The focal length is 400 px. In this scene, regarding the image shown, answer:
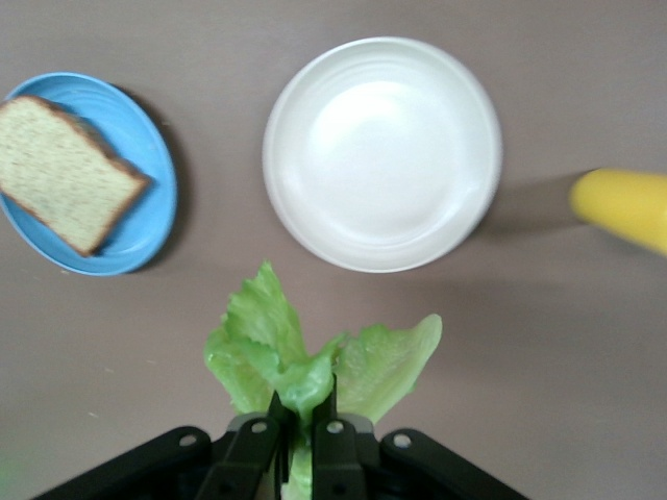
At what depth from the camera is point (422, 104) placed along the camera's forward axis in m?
0.35

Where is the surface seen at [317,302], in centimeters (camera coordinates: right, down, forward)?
(-2.0, 5.3, 42.1)

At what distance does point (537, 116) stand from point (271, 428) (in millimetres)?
339

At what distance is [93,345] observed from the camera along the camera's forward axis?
0.48 m

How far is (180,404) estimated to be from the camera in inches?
19.18

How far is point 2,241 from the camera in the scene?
1.512ft

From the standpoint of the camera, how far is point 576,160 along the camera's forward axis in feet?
1.13

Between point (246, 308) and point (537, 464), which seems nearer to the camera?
point (246, 308)

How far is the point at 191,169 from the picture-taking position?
0.40 m

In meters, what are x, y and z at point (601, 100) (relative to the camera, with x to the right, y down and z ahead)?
(0.220, -0.125, 0.330)

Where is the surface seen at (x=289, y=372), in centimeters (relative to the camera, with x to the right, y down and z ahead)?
(-1.6, 4.1, 13.7)

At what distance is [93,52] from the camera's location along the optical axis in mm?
386

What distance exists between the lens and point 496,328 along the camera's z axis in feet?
1.31

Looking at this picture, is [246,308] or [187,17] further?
[187,17]

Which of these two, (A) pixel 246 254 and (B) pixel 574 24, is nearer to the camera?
(B) pixel 574 24

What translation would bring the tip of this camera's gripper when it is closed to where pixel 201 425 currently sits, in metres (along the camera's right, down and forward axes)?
(-0.154, 0.153, 0.327)

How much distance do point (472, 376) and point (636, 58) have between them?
0.32m

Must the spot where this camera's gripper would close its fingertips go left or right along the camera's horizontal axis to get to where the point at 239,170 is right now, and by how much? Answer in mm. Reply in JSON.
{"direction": "left", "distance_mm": 84}

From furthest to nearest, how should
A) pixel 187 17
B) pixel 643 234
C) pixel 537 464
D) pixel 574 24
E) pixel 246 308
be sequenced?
pixel 537 464
pixel 187 17
pixel 574 24
pixel 643 234
pixel 246 308

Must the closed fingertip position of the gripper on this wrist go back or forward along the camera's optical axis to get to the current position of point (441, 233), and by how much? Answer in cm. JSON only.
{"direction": "forward", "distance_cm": 19.9}

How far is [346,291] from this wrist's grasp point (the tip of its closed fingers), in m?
0.25

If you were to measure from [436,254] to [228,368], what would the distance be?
10.01 inches

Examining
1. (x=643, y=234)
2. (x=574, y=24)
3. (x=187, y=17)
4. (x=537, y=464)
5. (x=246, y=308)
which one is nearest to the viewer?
(x=246, y=308)

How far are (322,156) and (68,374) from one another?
1.394ft

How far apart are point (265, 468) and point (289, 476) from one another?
40mm

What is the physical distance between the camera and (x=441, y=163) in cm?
35.7

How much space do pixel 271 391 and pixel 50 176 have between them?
1.243 feet
